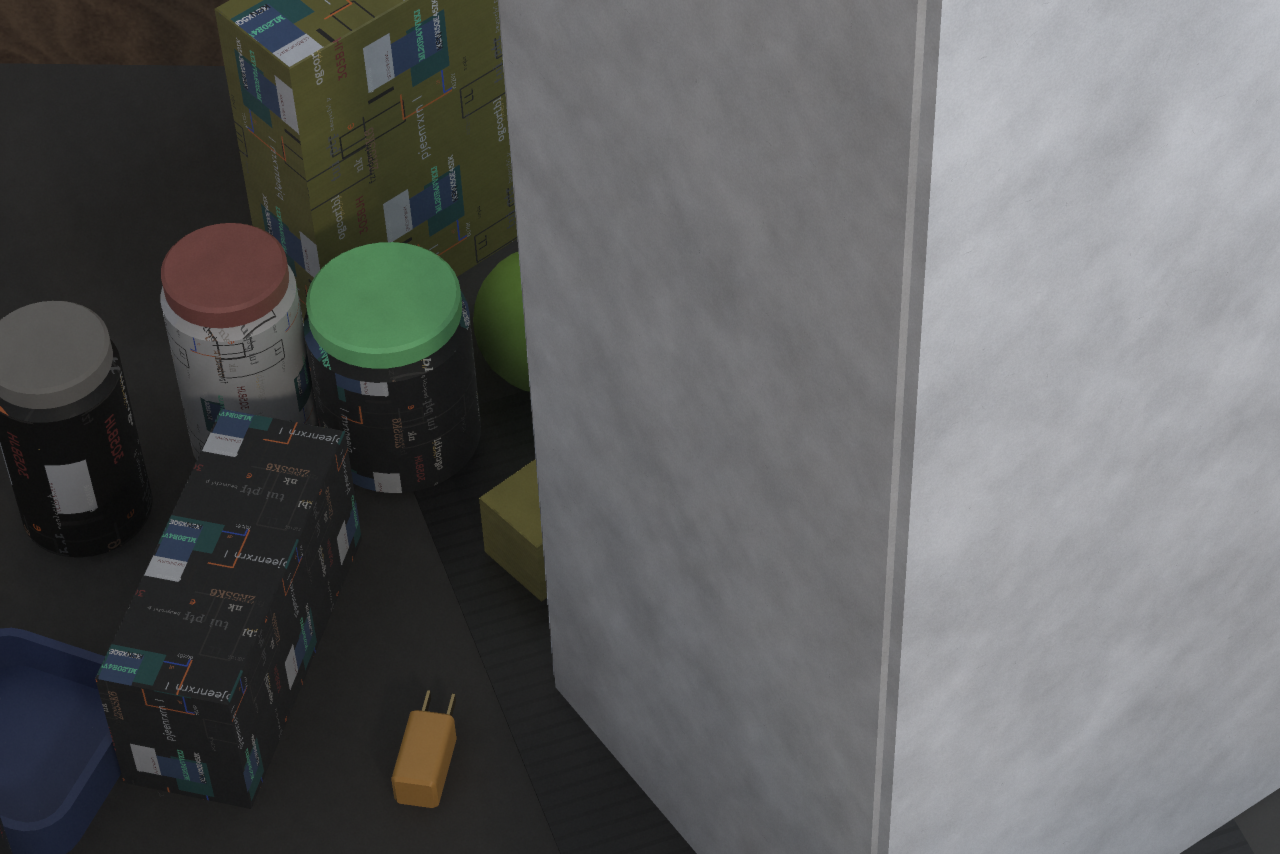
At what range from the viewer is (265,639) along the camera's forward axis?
4.733ft

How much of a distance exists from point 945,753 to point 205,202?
705 mm

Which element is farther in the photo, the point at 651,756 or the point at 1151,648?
the point at 651,756

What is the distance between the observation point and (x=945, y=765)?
122.5 cm

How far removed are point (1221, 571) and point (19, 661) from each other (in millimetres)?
622

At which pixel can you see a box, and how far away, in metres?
(371,126), 1.576 metres

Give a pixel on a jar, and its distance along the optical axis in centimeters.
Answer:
(235, 328), 151.4 centimeters

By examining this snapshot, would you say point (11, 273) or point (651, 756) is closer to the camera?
point (651, 756)

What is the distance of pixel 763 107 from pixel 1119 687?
1.230 ft

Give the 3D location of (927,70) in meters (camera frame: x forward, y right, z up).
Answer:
(0.923, 0.089, 0.110)

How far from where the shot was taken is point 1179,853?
4.710 ft

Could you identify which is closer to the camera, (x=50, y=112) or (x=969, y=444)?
(x=969, y=444)

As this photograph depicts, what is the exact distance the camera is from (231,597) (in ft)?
4.738

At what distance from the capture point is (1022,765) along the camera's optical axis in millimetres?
1268

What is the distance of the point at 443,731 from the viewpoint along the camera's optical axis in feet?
4.820

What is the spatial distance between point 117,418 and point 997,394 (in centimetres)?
60.1

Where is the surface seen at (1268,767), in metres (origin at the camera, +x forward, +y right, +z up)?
(1.434, 0.301, -0.163)

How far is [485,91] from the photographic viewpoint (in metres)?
1.626

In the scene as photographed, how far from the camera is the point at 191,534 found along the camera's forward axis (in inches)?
57.90
